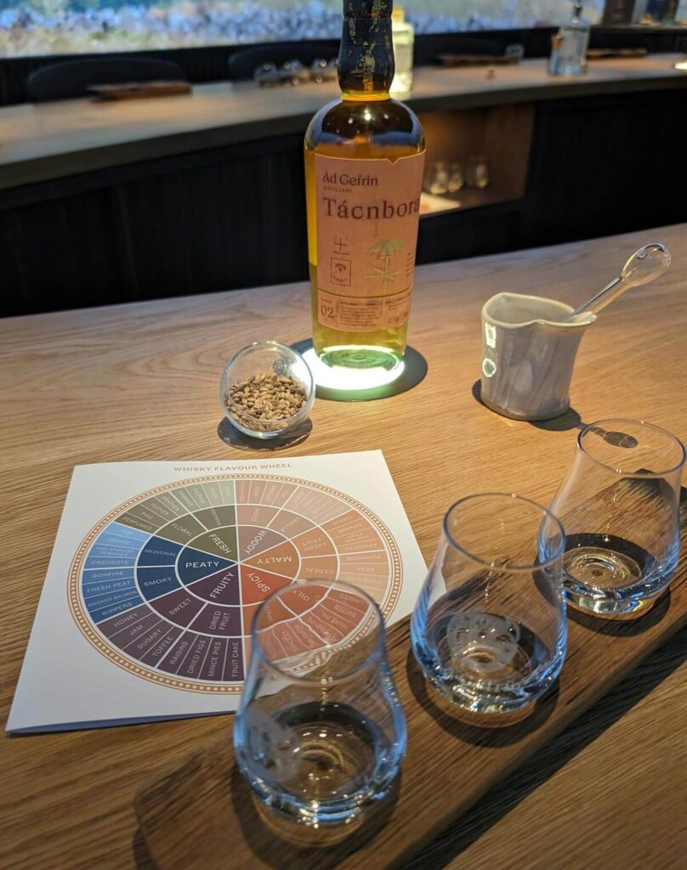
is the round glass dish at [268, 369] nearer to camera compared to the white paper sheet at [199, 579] no
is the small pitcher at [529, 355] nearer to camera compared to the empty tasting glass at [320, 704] no
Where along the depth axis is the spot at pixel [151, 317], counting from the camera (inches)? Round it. 33 inches
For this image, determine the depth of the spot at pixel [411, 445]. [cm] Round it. 68 centimeters
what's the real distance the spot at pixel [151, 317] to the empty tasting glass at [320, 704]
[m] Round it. 0.44 meters
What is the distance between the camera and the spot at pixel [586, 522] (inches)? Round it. 23 inches
